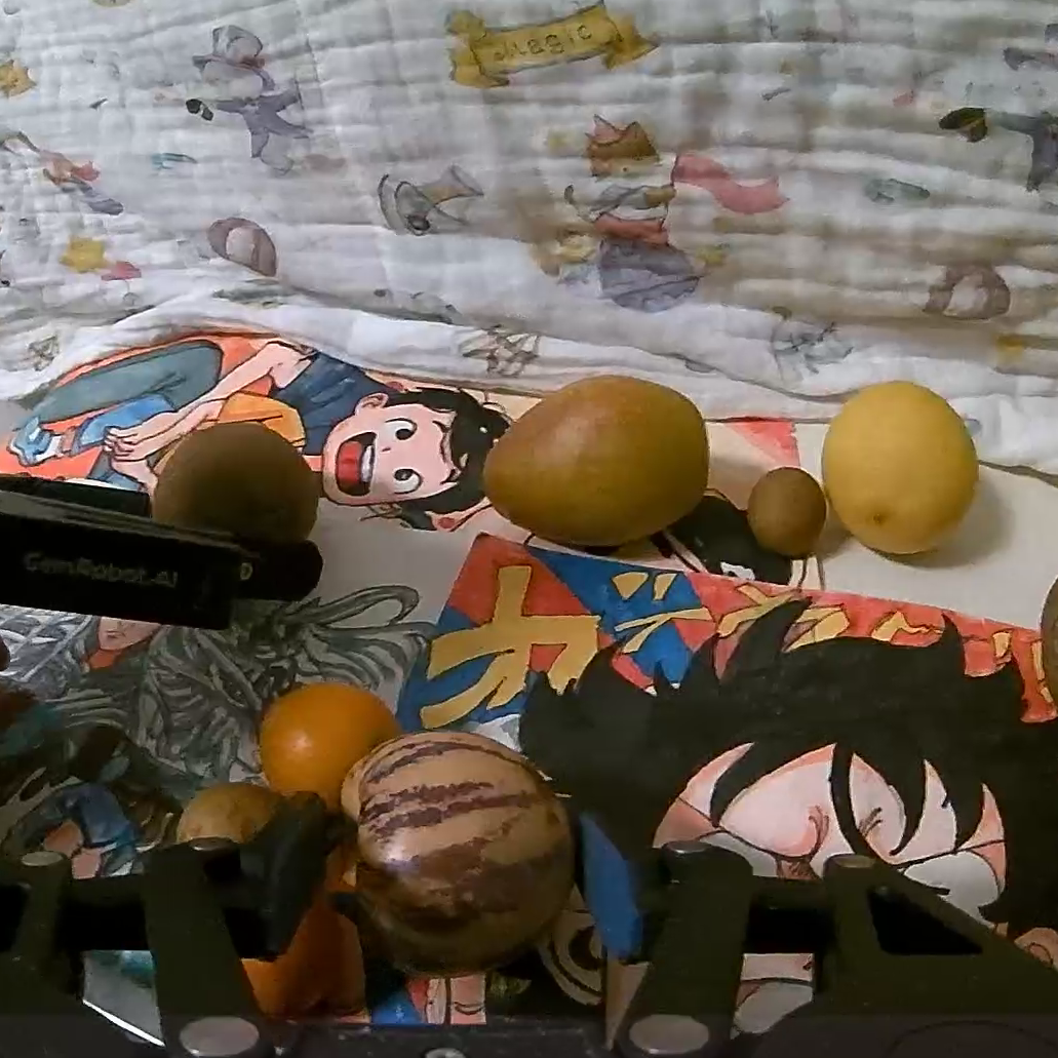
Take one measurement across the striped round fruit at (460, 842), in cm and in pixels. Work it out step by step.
Actual size ≈ 4.4 cm
Opposite edges: (442, 732), (481, 970)
Size in pixels = sqrt((481 - 442)^2 + (970 - 732)^2) = 241 px
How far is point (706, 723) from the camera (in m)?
0.196
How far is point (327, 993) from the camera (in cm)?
15.0
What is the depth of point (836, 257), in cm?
23.4
